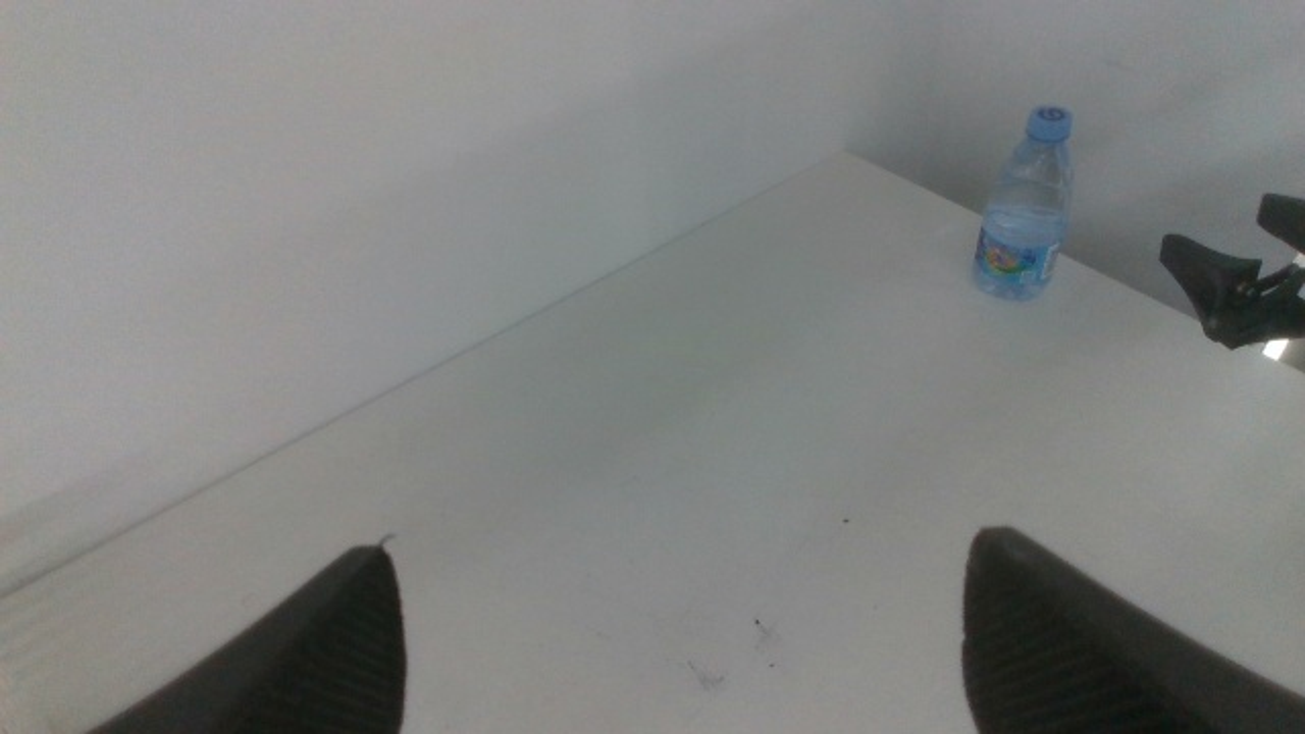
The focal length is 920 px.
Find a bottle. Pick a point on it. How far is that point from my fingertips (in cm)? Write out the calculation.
Where the fingertips would meet: pixel (691, 594), depth: about 11.9 cm
Bottle: pixel (1026, 213), depth: about 72.8 cm
Ahead = object depth - fingertip depth = 72.8 - 11.9 = 60.9 cm
Right of the fingertips: about 28.2 cm
Down from the fingertips: about -15.4 cm
Distance = sqrt(ahead^2 + right^2 + down^2) = sqrt(60.9^2 + 28.2^2 + (-15.4)^2) = 68.9 cm
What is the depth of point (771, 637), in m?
0.575
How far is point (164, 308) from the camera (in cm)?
60.6
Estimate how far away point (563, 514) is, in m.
0.654
